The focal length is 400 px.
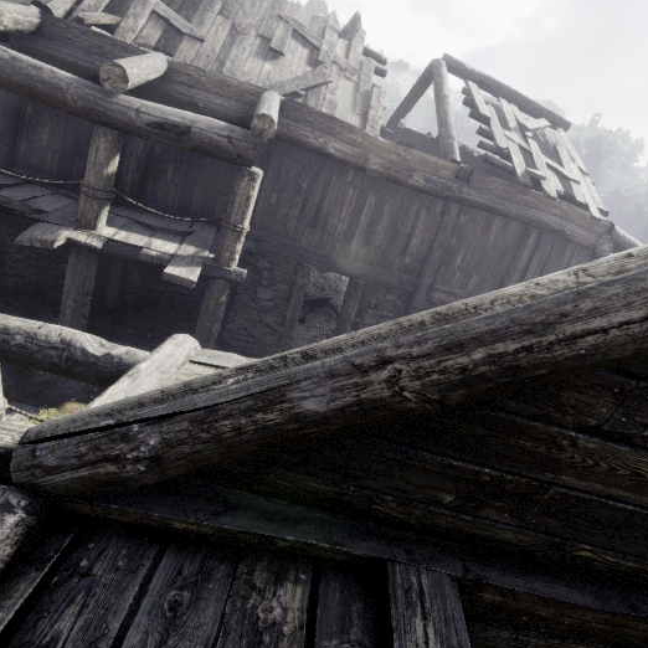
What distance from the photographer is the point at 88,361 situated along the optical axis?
4428 millimetres

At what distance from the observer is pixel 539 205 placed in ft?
32.6

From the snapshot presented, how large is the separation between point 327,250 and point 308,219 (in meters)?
0.87

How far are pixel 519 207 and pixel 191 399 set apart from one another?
33.8 feet

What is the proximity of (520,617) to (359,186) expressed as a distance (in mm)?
8525

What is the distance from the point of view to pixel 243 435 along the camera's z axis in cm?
177

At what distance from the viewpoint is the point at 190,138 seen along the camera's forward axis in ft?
20.9

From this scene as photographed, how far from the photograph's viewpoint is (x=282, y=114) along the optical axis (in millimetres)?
8378

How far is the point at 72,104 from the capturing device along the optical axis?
19.8 ft

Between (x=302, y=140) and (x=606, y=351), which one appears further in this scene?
(x=302, y=140)

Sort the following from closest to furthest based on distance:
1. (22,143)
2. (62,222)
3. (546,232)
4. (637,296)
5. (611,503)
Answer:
1. (637,296)
2. (611,503)
3. (62,222)
4. (22,143)
5. (546,232)

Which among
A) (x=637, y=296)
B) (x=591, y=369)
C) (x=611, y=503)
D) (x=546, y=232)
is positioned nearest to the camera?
(x=637, y=296)

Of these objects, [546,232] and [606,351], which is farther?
[546,232]

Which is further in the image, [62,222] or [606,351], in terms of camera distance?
[62,222]

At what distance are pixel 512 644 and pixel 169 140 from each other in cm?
738

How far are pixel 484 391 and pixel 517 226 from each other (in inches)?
392

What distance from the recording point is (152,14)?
8886mm

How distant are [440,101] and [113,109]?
8855 millimetres

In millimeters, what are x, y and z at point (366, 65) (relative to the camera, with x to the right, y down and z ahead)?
(1207, -7243, 10905)

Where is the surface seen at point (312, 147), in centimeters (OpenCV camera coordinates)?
(-25, -391, 868)

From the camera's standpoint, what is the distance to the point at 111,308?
9.43 meters

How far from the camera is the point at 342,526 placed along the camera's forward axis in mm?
2273

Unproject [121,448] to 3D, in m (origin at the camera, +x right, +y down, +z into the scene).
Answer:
(-0.94, 0.58, 1.89)
